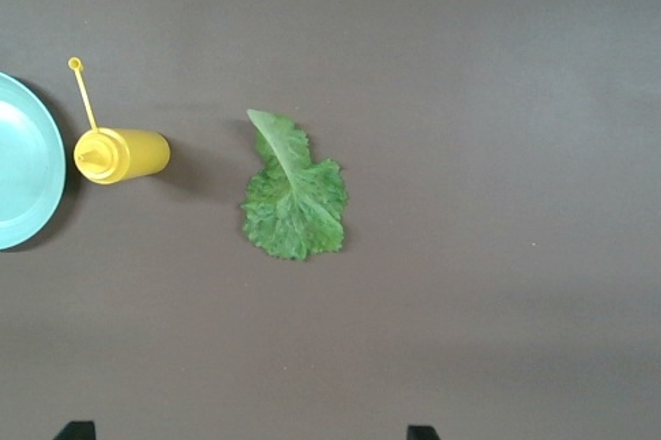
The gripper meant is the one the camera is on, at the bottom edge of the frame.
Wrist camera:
**Camera view: the yellow squeeze bottle @ 111,156 left or right of the gripper?**
left

**What offset, measured in the gripper's frame, separates the fingertips from the green lettuce leaf @ 295,197? I need it in m. No need to be exact. Just the number. Positive means right and up and forward.**
(+0.02, +0.06, +0.41)

**By how much should the gripper move forward to bring its tips level with the yellow squeeze bottle @ 111,156? I need it in m. No need to be exact. Just the number.**
0.29

